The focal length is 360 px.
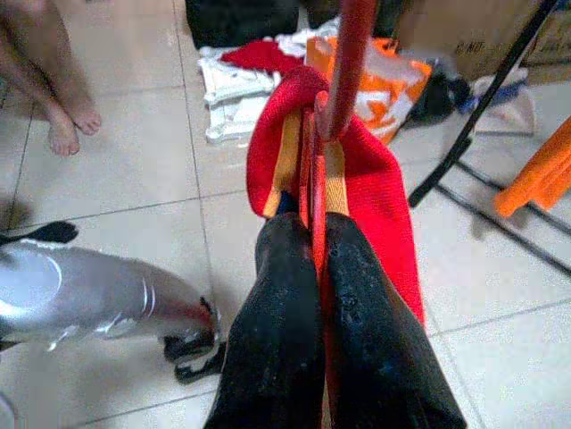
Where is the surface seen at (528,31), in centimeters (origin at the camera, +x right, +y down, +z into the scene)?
(54.0, -39.8, 79.4)

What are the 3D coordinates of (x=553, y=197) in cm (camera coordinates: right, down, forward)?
(66.6, -3.6, 88.8)

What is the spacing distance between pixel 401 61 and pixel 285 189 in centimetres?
101.9

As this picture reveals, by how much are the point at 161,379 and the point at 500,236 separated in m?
0.974

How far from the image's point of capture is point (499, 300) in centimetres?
92.7

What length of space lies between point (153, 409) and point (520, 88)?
1460 millimetres

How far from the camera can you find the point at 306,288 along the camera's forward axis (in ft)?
0.212

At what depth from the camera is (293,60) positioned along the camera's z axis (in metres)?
1.305

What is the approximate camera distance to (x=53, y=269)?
0.330m

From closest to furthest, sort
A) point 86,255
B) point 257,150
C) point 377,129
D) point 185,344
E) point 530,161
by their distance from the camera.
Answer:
point 257,150, point 86,255, point 185,344, point 530,161, point 377,129

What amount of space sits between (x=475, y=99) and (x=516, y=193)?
0.473 metres

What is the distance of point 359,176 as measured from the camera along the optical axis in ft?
0.428

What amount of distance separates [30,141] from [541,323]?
5.346ft

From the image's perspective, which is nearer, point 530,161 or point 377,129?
point 530,161

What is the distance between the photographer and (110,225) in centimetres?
105.1

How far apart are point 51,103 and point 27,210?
0.374 metres

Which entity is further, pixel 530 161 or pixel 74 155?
pixel 74 155

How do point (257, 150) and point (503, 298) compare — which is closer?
point (257, 150)

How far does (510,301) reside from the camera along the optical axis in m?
0.926

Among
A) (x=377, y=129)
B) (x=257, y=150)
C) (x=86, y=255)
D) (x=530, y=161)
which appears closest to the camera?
(x=257, y=150)

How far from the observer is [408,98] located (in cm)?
102.1

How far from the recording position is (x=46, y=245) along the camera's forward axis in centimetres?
34.3

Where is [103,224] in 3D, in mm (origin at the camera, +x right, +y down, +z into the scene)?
(-530, 39, 1053)
